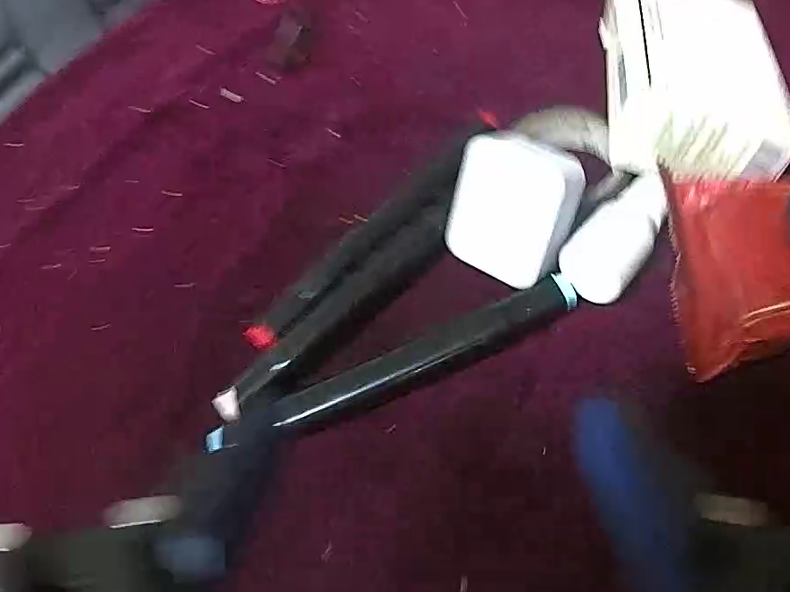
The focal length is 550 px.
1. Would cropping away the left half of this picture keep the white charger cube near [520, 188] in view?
yes
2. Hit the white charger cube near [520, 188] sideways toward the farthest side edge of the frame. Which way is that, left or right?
left
